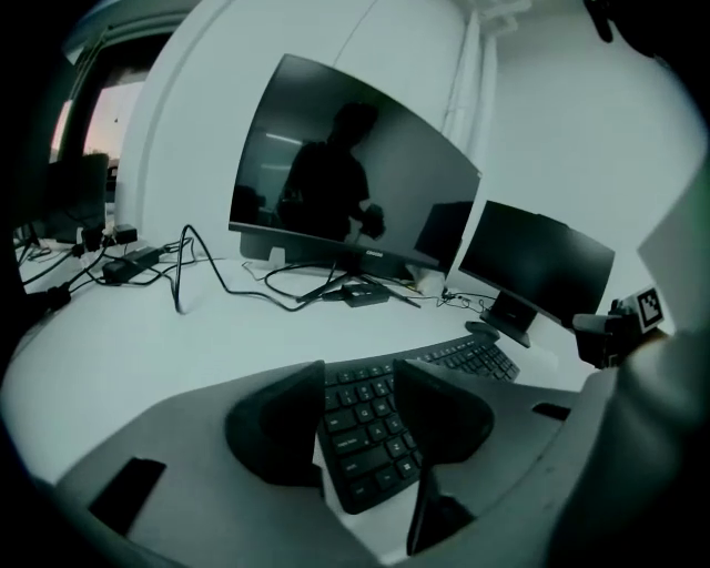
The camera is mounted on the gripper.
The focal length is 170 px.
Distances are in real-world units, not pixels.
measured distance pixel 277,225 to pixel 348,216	5.6 inches
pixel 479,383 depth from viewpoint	1.9 inches
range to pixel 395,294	18.1 inches
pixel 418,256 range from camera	17.8 inches
